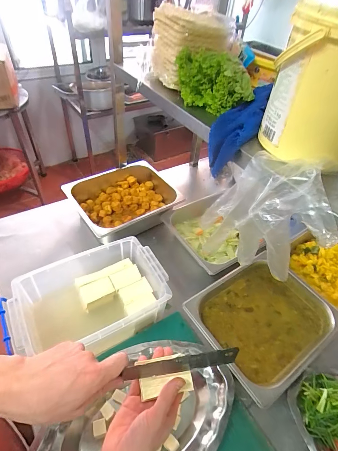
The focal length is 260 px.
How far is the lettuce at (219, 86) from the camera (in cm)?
52.3
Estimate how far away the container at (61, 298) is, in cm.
64.4
